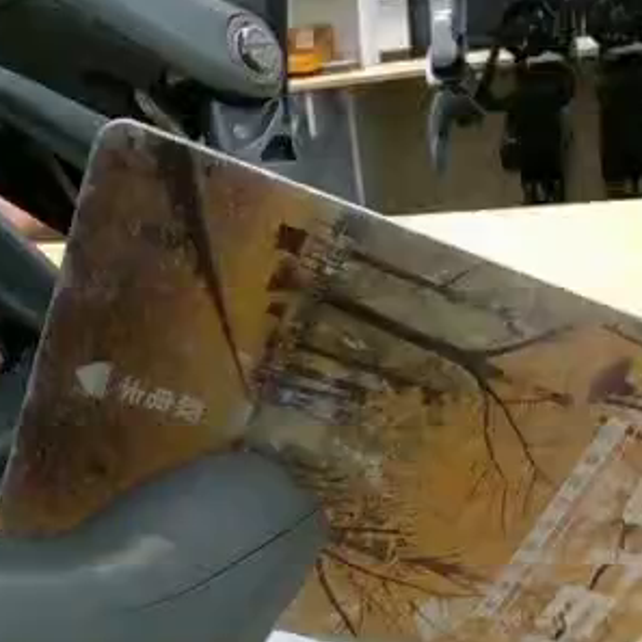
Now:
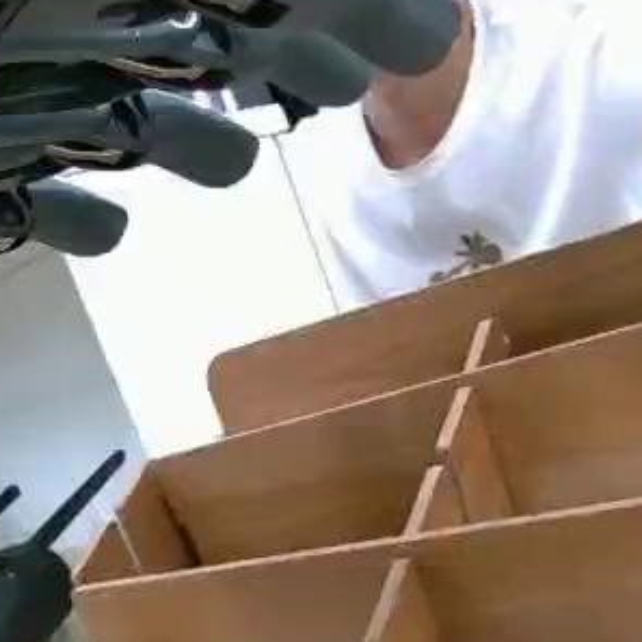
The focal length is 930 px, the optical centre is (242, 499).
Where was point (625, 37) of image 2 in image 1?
out of view
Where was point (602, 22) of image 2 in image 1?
out of view
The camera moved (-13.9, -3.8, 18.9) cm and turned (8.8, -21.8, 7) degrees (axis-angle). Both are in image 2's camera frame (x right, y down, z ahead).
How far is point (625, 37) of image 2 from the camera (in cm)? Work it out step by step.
In image 1: out of view, so can't triangulate
Depth: about 70.1 cm
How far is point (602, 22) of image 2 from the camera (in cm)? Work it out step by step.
In image 1: out of view, so can't triangulate
Depth: about 70.9 cm
